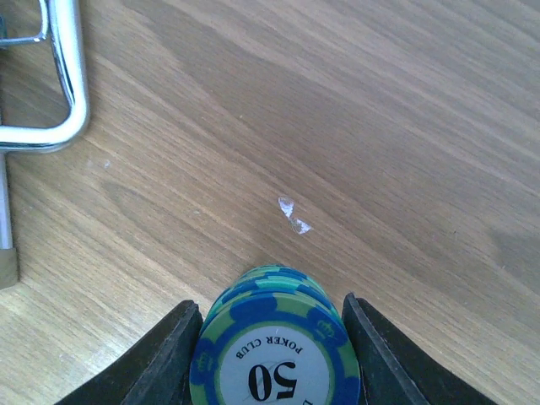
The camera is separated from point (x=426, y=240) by thirteen centimetres.
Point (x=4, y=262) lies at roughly thirteen centimetres from the camera.
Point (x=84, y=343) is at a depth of thirteen centimetres.
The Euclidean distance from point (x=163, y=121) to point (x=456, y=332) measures fourteen centimetres.
